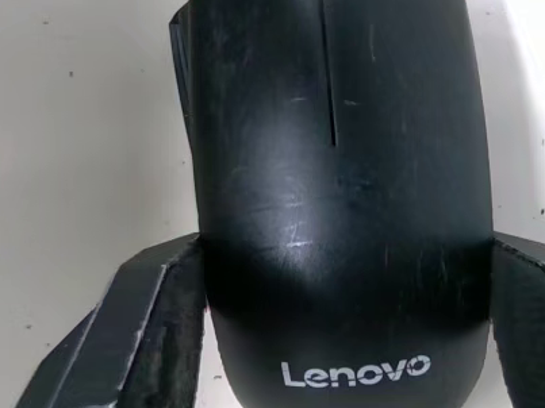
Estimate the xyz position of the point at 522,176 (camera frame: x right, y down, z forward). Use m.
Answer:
(0.061, -0.007, 0.127)

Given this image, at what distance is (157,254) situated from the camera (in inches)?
3.41

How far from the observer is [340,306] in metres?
0.083

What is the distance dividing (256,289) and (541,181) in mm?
81

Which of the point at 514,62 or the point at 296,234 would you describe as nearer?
the point at 296,234

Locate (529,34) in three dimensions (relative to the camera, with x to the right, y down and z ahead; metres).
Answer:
(0.068, -0.045, 0.138)

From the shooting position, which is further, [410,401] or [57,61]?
[57,61]

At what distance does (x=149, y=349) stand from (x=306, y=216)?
3.4 centimetres

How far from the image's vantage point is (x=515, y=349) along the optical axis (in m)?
0.082

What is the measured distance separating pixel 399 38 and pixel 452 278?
0.043m

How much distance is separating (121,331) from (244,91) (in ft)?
0.160

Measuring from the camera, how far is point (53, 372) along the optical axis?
0.061 m

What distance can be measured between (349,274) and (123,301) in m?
0.035

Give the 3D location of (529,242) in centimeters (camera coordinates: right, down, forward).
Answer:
(4.4, 0.7, 9.0)

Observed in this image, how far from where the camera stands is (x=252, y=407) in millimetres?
94

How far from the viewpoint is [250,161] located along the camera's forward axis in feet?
0.302

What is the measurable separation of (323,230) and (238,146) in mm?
22

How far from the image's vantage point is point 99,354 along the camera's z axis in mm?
62

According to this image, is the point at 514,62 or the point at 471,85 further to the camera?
the point at 514,62

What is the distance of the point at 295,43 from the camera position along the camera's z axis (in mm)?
92

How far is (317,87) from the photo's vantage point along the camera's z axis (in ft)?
0.294
